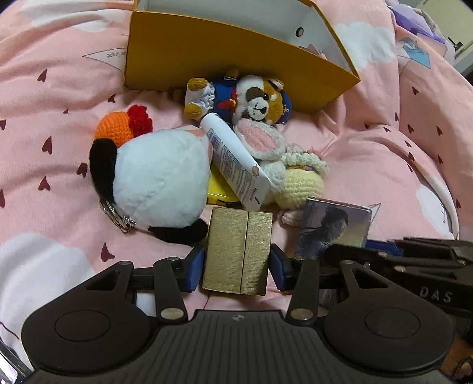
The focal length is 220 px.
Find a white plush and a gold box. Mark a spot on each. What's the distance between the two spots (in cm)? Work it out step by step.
White plush: at (161, 168), depth ~ 14.4 cm
Gold box: at (239, 242), depth ~ 14.5 cm
Offset in the image plane ~ 7.2 cm
Depth offset = 14.5 - 14.4 = 0.1 cm
Total distance = sqrt(offset in the image plane**2 + depth offset**2) = sqrt(7.2**2 + 0.1**2) = 7.2 cm
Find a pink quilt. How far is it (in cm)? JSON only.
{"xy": [395, 141], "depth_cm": 23.4}
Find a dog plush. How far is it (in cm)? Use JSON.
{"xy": [255, 97], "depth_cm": 22.2}
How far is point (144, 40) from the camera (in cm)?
15.5
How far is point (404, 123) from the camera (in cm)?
26.2
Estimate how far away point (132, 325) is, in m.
0.05
